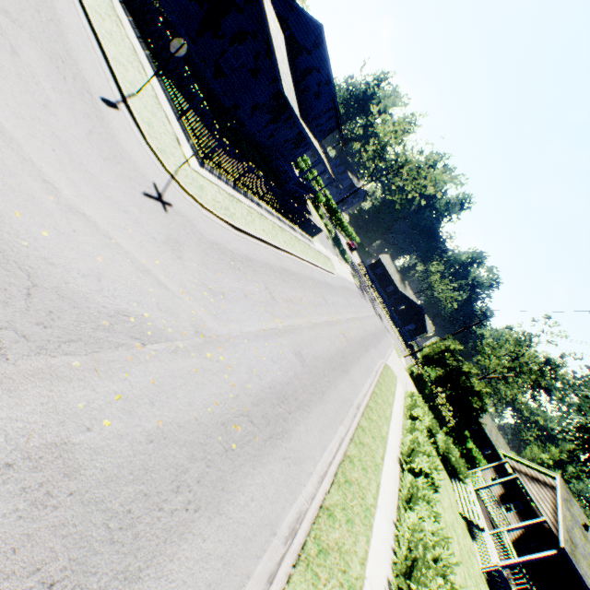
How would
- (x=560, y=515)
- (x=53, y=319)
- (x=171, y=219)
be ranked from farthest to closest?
1. (x=560, y=515)
2. (x=171, y=219)
3. (x=53, y=319)

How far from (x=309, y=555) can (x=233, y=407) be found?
10.4 ft

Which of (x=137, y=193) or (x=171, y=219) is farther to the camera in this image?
(x=171, y=219)

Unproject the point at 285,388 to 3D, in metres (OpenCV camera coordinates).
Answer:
(-0.28, 2.70, 8.52)

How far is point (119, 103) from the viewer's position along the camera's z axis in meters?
8.90

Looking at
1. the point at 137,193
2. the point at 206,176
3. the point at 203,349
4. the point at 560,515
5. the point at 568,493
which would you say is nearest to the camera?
the point at 203,349

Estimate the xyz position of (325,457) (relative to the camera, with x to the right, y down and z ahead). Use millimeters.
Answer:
(889, 4684, 8492)

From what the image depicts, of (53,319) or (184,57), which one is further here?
(184,57)

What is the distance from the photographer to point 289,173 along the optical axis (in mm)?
29766

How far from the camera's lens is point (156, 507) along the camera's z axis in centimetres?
393

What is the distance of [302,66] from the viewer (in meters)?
27.3

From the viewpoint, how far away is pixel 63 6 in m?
9.02

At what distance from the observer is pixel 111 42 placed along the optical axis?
412 inches

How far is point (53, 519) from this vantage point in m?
3.03

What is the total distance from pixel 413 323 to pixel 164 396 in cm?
6993

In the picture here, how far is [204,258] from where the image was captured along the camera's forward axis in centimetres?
838

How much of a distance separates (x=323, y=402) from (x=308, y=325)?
3.76 metres

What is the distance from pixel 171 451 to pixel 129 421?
81 cm

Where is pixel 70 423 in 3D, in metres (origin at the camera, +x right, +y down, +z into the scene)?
(-2.73, 1.56, 3.59)

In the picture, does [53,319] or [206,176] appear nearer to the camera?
[53,319]

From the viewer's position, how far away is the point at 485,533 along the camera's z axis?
62.5ft

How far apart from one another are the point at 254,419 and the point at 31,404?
4177 mm

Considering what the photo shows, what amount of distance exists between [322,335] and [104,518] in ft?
37.6
